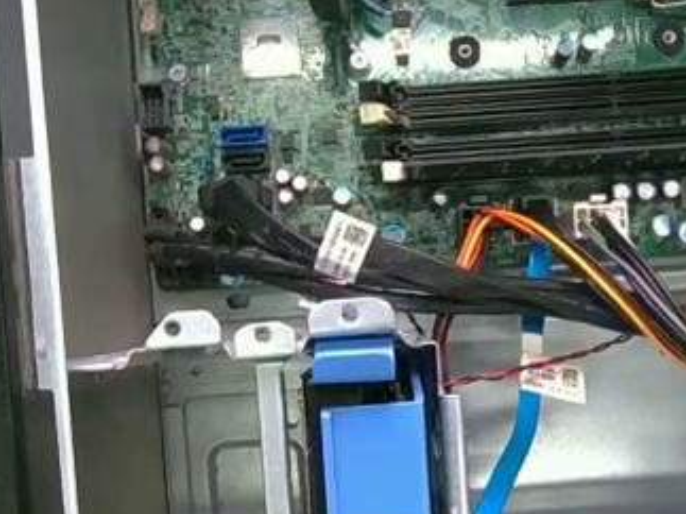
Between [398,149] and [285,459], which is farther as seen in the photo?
[398,149]

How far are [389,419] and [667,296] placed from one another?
12.6 cm

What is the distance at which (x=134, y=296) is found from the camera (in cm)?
28.3

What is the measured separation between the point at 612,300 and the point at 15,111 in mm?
175

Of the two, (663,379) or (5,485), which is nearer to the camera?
(5,485)

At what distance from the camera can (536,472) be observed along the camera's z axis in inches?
12.70

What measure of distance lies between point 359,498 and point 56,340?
0.221 ft

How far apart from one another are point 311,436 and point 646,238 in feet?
0.61

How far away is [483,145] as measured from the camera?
0.998ft

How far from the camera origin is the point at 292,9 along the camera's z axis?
0.32m

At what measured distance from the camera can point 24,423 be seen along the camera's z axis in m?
0.16

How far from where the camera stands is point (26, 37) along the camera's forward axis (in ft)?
0.55

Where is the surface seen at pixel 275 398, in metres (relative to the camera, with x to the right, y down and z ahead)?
(-0.014, 0.029, 0.174)

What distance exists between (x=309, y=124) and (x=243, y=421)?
11.5cm

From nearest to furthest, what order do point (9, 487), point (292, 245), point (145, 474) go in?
point (9, 487) → point (292, 245) → point (145, 474)

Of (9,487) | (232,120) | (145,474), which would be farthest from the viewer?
(232,120)

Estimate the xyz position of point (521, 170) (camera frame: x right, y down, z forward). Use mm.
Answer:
(63, -30, 301)

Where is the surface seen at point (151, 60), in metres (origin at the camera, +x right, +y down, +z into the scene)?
(-0.070, -0.071, 0.321)

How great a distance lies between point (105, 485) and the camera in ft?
0.79

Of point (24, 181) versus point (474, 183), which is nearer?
point (24, 181)

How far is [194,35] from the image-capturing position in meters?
0.32

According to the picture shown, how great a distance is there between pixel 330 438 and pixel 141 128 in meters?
0.17

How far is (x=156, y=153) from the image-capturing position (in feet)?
1.02
